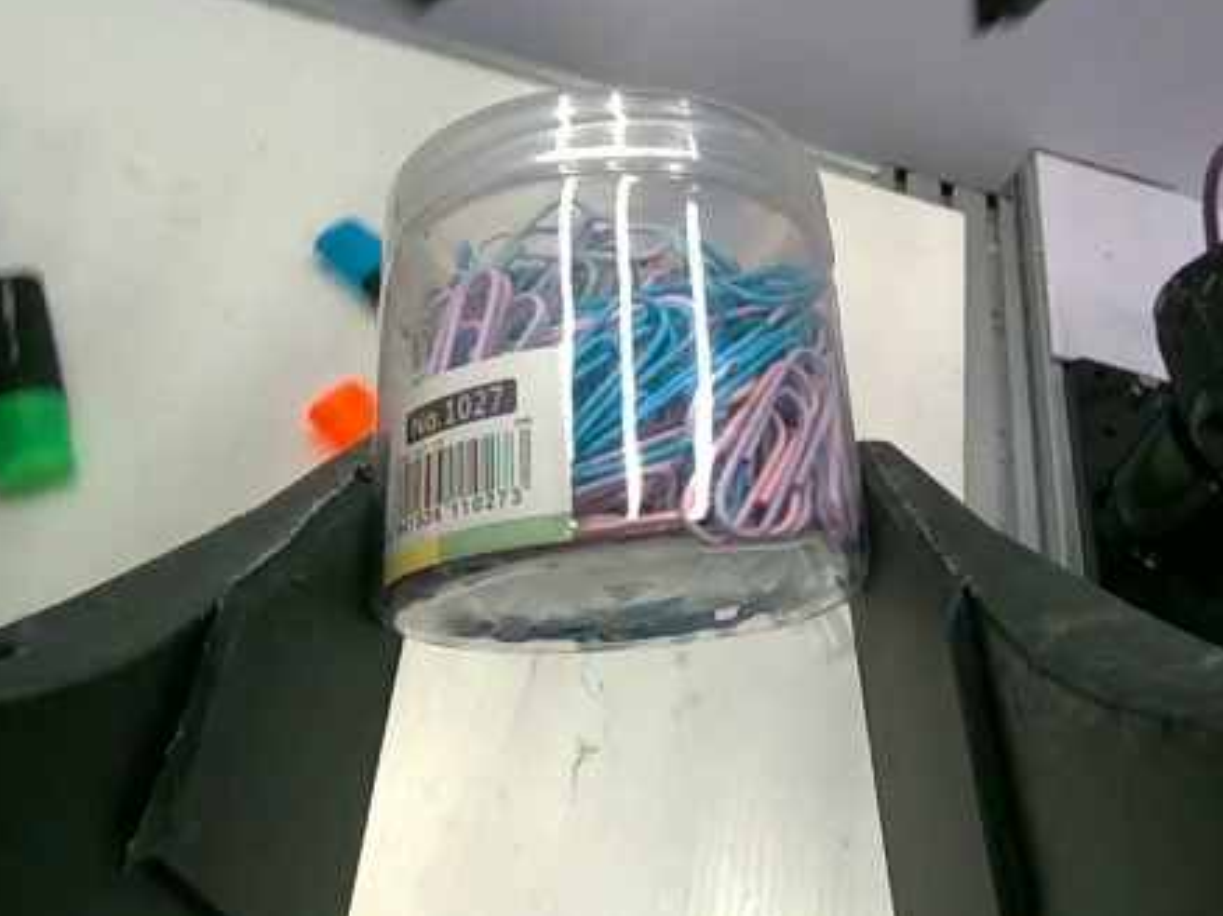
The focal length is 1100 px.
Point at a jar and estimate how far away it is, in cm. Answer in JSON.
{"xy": [615, 383], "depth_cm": 11.0}
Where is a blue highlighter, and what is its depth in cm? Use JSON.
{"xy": [347, 247], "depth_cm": 48.3}
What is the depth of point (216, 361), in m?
0.440
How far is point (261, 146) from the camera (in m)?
0.538
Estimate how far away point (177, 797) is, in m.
0.078
